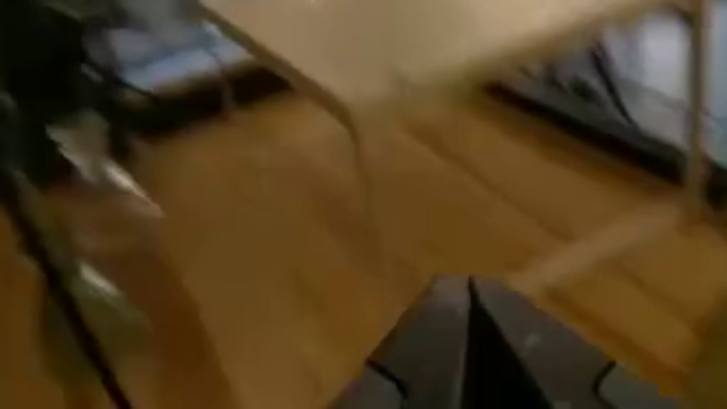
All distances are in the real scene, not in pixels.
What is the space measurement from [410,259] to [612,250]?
0.423 feet

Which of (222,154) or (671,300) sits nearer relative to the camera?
(671,300)

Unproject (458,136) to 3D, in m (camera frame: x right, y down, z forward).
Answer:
(0.083, -0.059, 0.608)

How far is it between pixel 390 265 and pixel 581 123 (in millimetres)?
211

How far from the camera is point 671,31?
2.780 metres

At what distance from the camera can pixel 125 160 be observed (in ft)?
2.311

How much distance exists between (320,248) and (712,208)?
264 millimetres

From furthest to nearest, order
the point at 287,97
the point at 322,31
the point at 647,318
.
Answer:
the point at 287,97, the point at 322,31, the point at 647,318

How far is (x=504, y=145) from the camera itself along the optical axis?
0.576 meters

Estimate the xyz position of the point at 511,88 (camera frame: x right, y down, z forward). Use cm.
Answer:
(13.7, -10.7, 64.4)

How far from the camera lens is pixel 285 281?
1.582ft

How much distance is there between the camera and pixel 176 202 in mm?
610

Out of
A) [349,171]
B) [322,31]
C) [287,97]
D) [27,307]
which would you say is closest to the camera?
[322,31]

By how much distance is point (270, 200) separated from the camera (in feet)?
1.905

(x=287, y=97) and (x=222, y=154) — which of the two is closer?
(x=222, y=154)

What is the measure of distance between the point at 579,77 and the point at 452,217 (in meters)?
1.493

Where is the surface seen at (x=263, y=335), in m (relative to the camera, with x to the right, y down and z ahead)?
(-0.059, 0.079, 0.438)

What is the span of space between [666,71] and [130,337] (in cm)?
247.0

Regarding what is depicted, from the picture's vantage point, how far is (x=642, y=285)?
1.322ft

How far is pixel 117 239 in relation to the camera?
57.6 centimetres

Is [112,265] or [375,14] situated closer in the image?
[375,14]

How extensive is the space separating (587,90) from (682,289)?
62.37 inches

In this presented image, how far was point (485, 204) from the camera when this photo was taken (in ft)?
1.671
